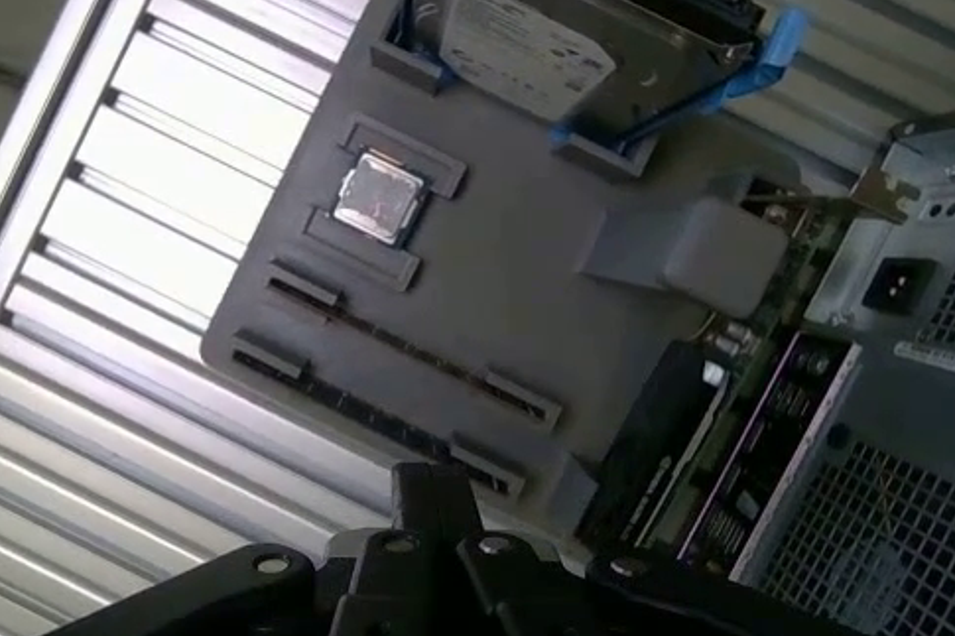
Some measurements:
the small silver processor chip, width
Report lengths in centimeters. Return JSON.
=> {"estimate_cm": 3.4}
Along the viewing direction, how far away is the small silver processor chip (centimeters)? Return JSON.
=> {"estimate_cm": 34.9}
